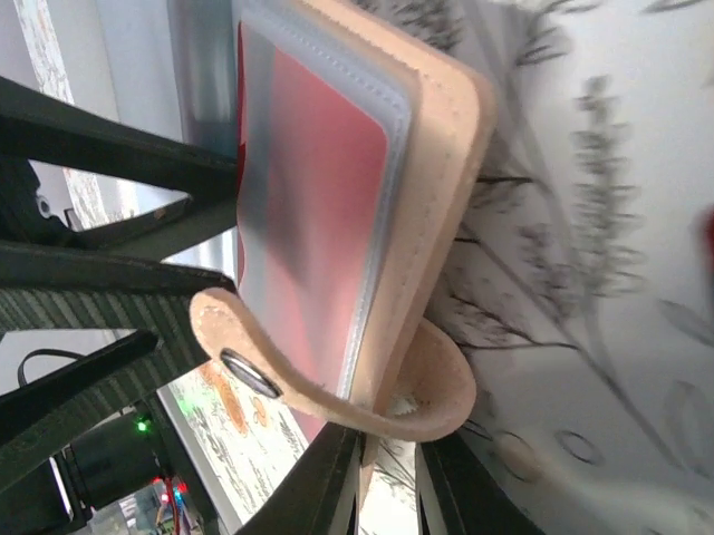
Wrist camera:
From the lens, the spot at pixel <97, 240> is about 0.133 metres away.
The spot at pixel <194, 430> is at a depth of 0.332 metres.
Between the spot at pixel <194, 430> and the spot at pixel <546, 381>, the distance is 0.314 metres.
Of the pair the spot at pixel <34, 95> and the spot at pixel <81, 287>, the one farther out is the spot at pixel <34, 95>.
The image puts the spot at pixel <546, 381> at a depth of 0.068 metres.
